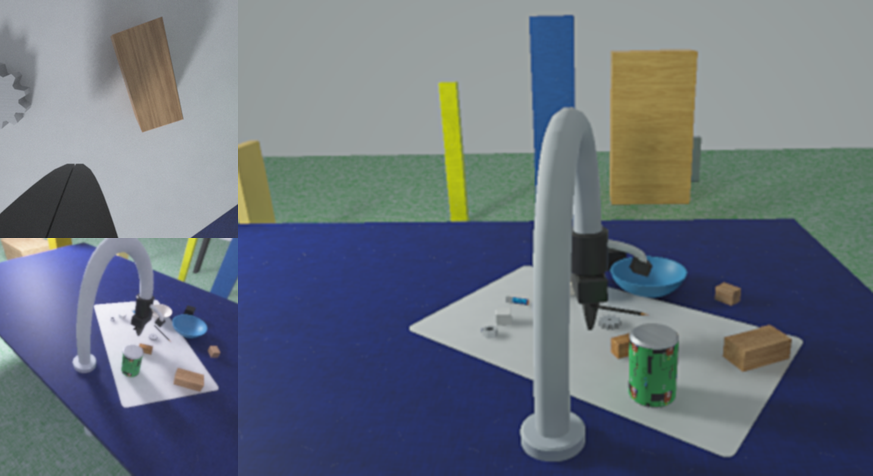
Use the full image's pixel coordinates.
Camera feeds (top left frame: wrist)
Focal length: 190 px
I'm trying to tell which is farther from the camera, the spot at pixel (107, 165) or the block at (148, 74). Reply in plain English. My answer is the spot at pixel (107, 165).
At what distance from the camera does the spot at pixel (191, 176) appear? Answer in centimetres. Reply in plain English. The spot at pixel (191, 176) sits about 18 cm away.
I'd like the distance from the camera to the spot at pixel (69, 29). Answer in centimetres. Reply in plain English. It's about 12 cm away.
What's the depth to the spot at pixel (200, 209)? Answer in centimetres. Reply in plain English. I'd say 19 cm.
How much distance separates the camera from the spot at pixel (94, 32)? Answer in centimetres. Reply in plain English. Somewhere near 13 cm.
What's the distance from my viewpoint to the spot at pixel (144, 144)? Answer in centimetres. Reply in plain English. The depth is 16 cm.
How far is the spot at pixel (21, 125) from me, looking through this camera? Answer in centimetres. Reply in plain English. About 15 cm.
